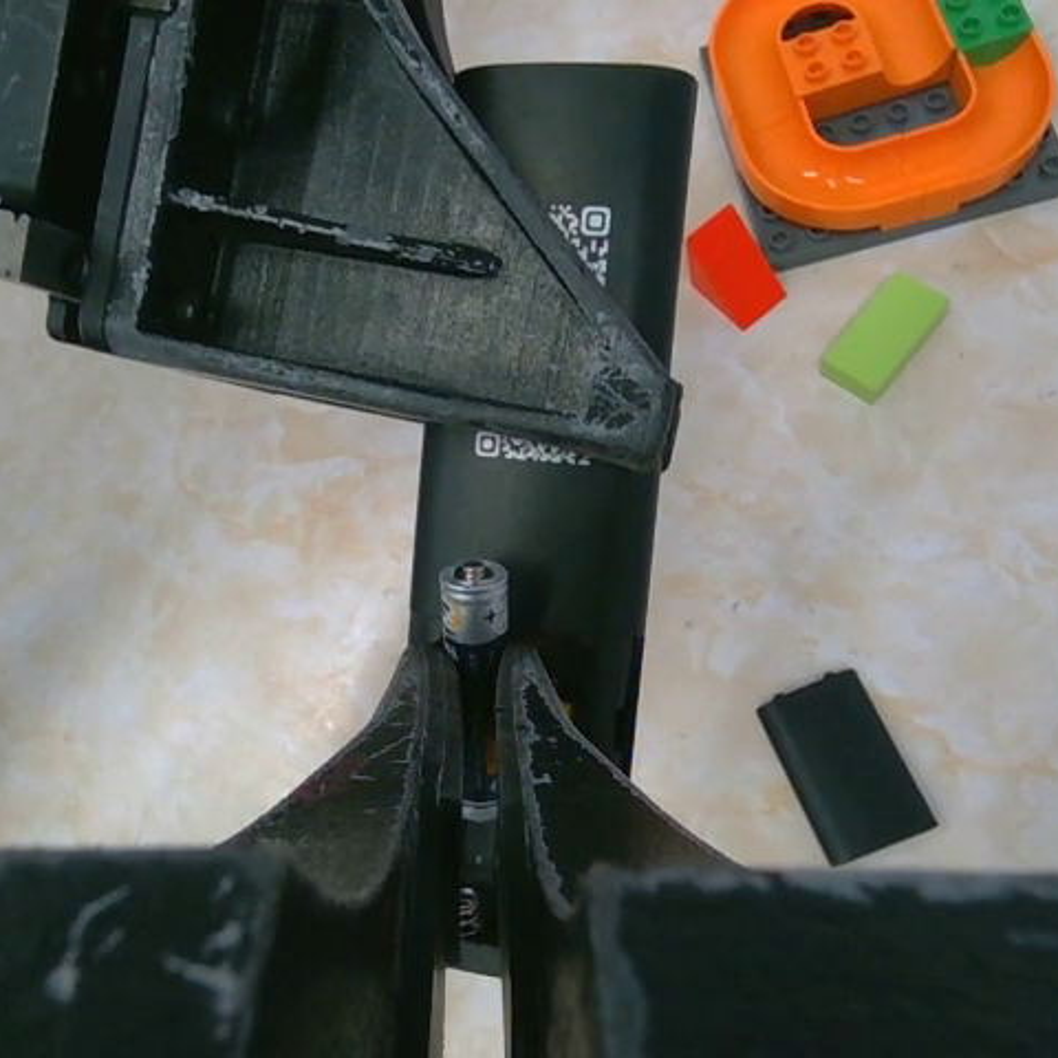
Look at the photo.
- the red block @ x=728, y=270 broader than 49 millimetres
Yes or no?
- no
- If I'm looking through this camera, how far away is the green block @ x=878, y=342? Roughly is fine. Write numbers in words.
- three hundred eighty-two millimetres
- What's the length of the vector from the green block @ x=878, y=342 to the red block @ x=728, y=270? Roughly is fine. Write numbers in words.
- sixty-eight millimetres
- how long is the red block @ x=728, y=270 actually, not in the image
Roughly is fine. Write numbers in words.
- forty-seven millimetres
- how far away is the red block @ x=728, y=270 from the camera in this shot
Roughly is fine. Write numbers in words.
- four hundred one millimetres
